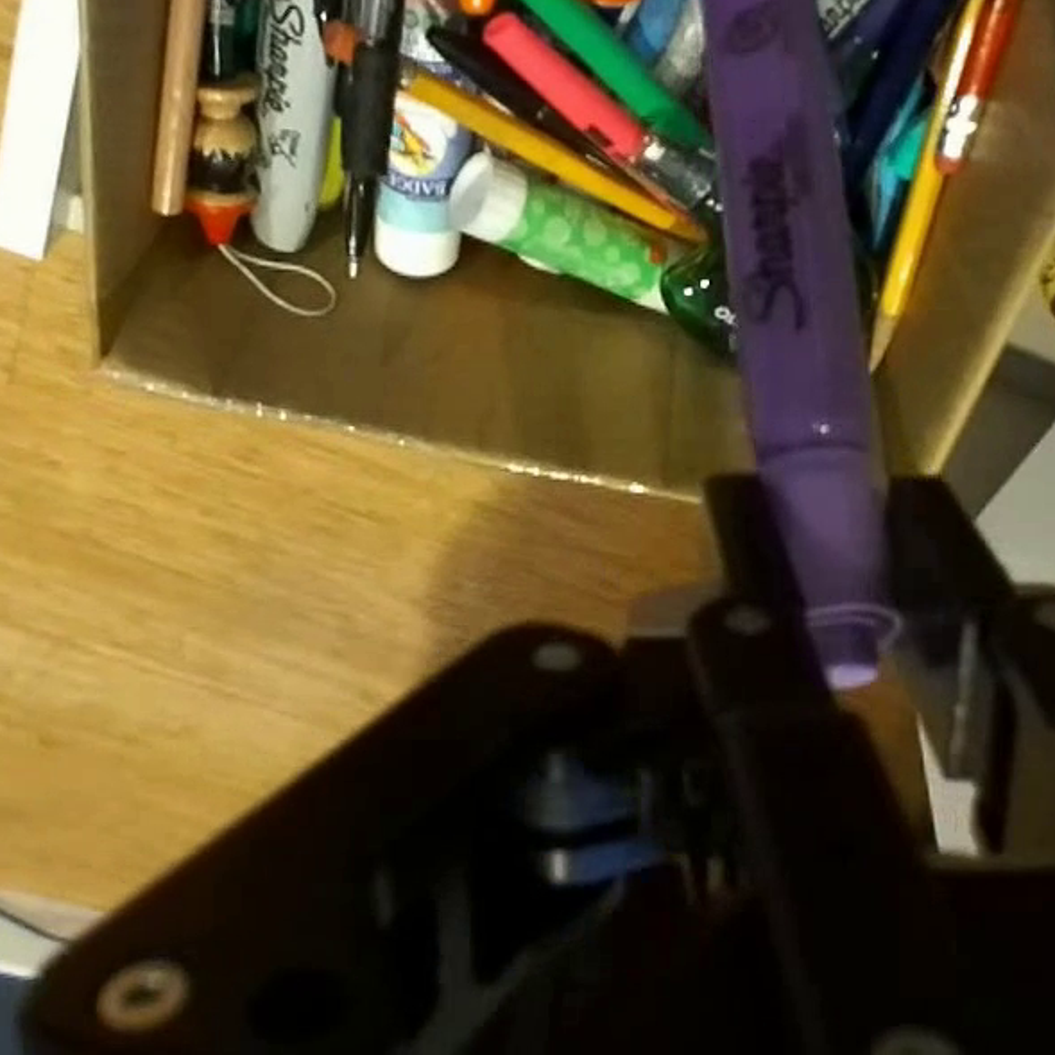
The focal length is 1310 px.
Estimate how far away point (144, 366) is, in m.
0.306
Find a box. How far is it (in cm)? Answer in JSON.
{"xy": [443, 373], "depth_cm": 33.0}
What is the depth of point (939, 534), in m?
0.146
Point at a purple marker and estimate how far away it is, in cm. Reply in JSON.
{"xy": [792, 194], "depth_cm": 17.8}
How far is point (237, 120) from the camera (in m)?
0.308
